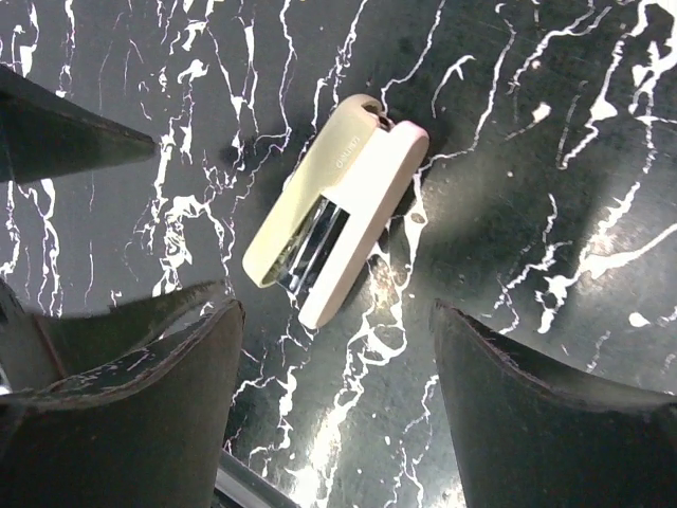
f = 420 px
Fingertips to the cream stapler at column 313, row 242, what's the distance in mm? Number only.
51
